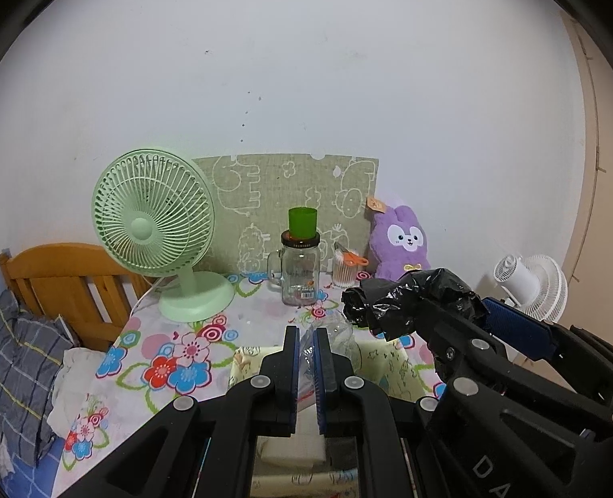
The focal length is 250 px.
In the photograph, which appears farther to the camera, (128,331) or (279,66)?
(279,66)

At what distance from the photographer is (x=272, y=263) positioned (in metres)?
0.59

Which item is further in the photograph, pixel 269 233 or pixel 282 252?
pixel 269 233

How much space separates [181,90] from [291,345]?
1.857ft

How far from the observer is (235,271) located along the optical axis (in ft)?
1.97

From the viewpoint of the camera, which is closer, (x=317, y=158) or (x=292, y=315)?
(x=292, y=315)

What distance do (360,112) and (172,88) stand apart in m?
0.42

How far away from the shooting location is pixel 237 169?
0.50 meters

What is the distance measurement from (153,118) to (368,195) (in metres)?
0.53

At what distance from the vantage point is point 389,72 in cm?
43.5

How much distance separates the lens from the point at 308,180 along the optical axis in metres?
0.53

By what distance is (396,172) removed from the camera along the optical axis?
53.7 centimetres

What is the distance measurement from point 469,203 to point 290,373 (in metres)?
0.71

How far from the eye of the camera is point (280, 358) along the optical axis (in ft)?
0.29

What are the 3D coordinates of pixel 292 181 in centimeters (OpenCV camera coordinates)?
(-3.0, -14.8, 52.8)

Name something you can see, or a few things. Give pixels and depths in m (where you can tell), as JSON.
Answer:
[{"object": "thin clear plastic bag", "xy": [333, 335]}, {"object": "floral tablecloth", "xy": [160, 351], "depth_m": 0.345}]

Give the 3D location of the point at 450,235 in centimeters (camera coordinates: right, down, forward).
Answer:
(40.7, -4.4, 61.7)

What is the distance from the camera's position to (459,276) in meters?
0.68
